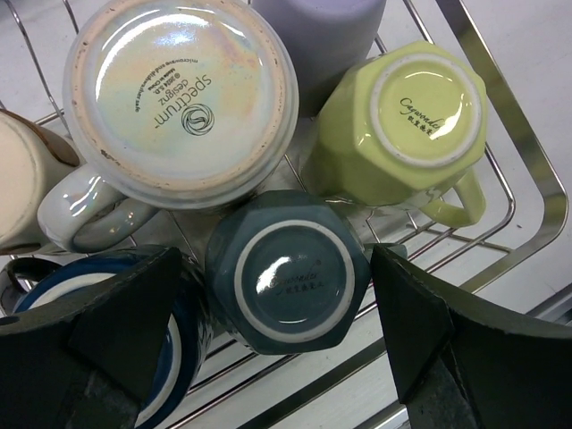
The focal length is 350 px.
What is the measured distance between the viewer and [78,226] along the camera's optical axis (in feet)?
0.48

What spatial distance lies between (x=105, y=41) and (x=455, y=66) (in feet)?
0.45

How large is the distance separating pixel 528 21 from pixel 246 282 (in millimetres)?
350

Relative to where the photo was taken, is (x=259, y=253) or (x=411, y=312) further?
(x=259, y=253)

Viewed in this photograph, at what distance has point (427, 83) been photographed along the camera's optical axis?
5.65 inches

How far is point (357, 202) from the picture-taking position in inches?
6.93

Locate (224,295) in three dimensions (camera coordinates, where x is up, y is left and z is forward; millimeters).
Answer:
(-30, 25, 132)

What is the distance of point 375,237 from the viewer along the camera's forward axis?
276 mm

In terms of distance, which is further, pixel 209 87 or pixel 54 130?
pixel 54 130

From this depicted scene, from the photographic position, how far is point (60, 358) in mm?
73

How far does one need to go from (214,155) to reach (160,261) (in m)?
0.04

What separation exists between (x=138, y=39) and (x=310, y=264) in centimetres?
10.4

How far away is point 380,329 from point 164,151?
0.728 ft

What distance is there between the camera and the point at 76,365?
0.258 ft

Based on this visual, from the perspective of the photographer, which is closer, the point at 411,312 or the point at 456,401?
the point at 456,401

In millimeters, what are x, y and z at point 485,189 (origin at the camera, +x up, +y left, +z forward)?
(24, -164, 292)

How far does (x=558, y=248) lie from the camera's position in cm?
29.8

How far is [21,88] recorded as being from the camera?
255 mm

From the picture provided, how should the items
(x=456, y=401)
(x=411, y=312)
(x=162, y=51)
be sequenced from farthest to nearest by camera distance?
(x=162, y=51) > (x=411, y=312) > (x=456, y=401)

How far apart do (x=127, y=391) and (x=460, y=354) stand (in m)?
0.09

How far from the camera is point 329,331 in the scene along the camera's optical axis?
5.33 inches

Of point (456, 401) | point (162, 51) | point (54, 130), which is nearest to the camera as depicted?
point (456, 401)

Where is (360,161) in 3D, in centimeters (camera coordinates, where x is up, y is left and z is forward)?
(2.4, -2.9, 14.7)
